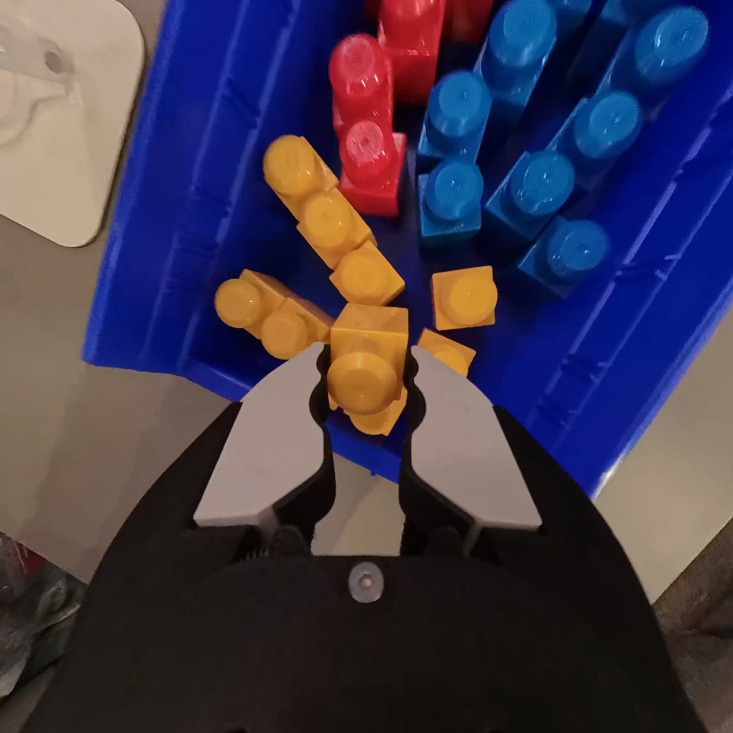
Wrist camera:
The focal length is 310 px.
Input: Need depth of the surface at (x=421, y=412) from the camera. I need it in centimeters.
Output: Roughly 9cm from the viewpoint.
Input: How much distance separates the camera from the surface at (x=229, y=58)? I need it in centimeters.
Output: Looks like 13cm.
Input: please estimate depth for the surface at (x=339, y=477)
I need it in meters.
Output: Around 0.24m.
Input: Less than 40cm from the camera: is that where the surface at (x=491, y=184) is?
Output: Yes.
